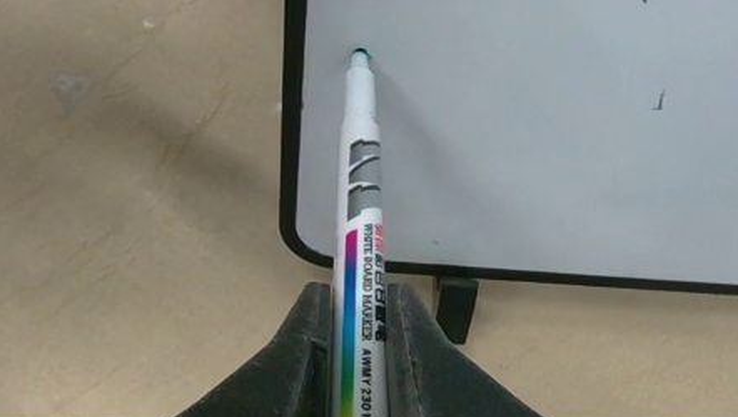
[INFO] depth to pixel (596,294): 295 mm.
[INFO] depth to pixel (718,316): 297 mm.
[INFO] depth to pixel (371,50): 200 mm.
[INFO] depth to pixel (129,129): 290 mm.
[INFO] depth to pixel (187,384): 278 mm.
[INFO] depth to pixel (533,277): 265 mm.
